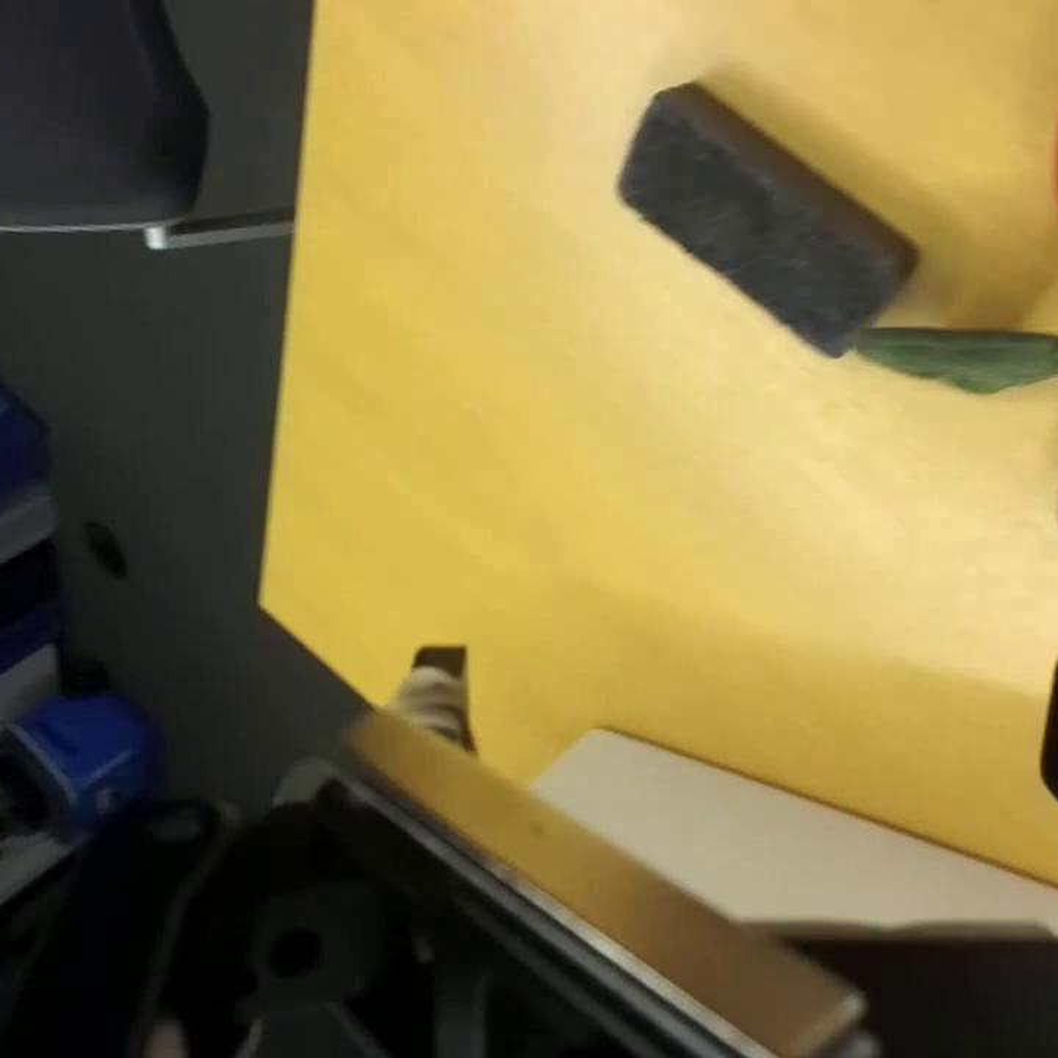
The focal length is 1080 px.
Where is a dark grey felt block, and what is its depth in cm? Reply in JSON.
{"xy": [797, 244], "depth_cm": 42.8}
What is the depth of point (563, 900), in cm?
8.6
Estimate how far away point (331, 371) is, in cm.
72.3
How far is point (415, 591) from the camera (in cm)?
78.5
